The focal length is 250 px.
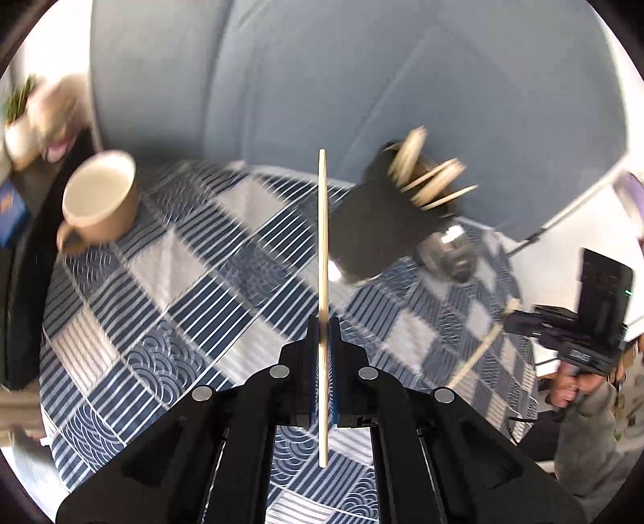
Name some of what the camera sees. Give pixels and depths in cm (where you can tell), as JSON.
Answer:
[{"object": "brown mug", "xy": [100, 198]}, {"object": "long wooden chopstick", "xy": [323, 225]}, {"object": "black holder cup", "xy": [380, 225], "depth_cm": 24.4}]

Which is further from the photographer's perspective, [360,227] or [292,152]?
[292,152]

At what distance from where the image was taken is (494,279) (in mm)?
496

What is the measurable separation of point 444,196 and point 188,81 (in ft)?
1.085

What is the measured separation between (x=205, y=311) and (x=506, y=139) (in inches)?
21.19

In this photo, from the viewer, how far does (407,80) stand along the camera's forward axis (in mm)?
234

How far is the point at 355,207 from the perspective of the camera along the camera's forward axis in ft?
0.845

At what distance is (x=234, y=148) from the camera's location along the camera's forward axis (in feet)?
1.038

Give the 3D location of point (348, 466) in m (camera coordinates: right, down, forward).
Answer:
(0.033, 0.238, 0.216)

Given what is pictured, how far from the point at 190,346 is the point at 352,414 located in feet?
0.723

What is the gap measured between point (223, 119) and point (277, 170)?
12.5 centimetres

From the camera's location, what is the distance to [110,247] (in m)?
0.221

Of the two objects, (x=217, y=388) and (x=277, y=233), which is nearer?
(x=217, y=388)

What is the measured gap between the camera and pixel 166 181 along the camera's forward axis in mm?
288

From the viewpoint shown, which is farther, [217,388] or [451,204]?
[451,204]

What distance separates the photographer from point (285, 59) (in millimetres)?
206

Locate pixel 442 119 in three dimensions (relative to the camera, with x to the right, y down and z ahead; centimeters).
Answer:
(18.0, -21.1, 28.8)

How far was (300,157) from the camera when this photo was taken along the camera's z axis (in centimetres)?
35.2
